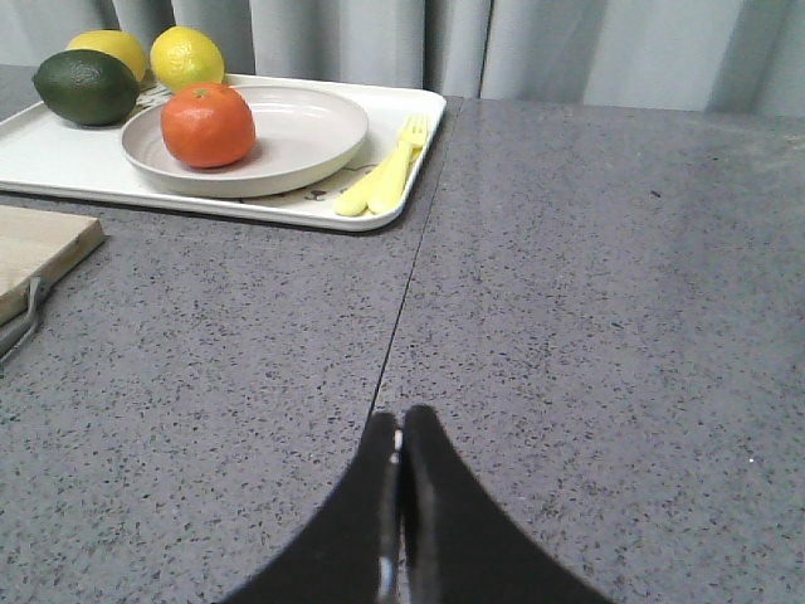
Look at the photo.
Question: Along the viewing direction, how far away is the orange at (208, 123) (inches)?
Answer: Around 18.4 inches.

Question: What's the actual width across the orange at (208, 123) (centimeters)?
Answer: Roughly 6.8 centimeters.

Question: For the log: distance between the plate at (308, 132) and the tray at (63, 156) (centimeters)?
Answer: Straight line: 20.8 centimeters.

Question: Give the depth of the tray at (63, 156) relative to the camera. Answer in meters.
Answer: It's about 0.528 meters away.

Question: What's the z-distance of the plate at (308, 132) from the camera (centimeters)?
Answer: 57.3 centimeters from the camera.

